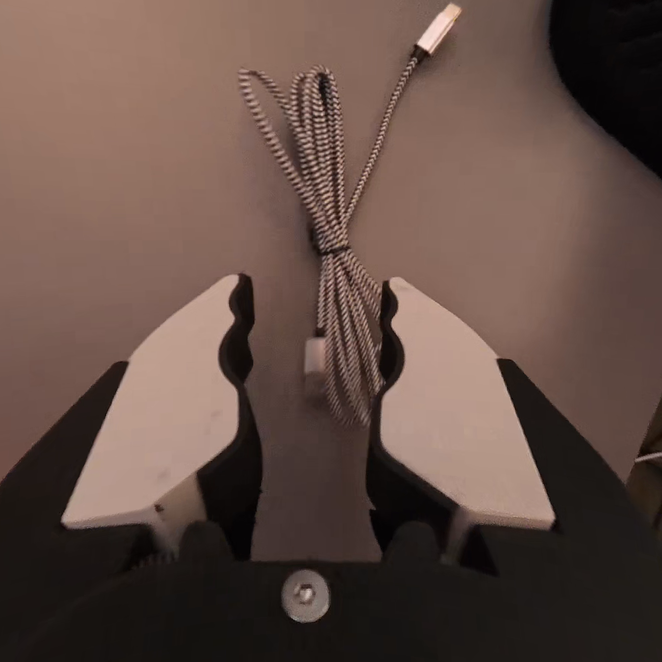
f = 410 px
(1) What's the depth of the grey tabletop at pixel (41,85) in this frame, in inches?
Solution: Roughly 6.1 inches.
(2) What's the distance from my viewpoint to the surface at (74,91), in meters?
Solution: Depth: 0.159 meters.
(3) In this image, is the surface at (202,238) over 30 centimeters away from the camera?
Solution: no
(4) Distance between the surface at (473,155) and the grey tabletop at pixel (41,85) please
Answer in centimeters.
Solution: roughly 20.3 centimeters
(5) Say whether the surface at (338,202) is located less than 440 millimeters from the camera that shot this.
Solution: yes
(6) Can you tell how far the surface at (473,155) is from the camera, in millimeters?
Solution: 220 millimeters or so.
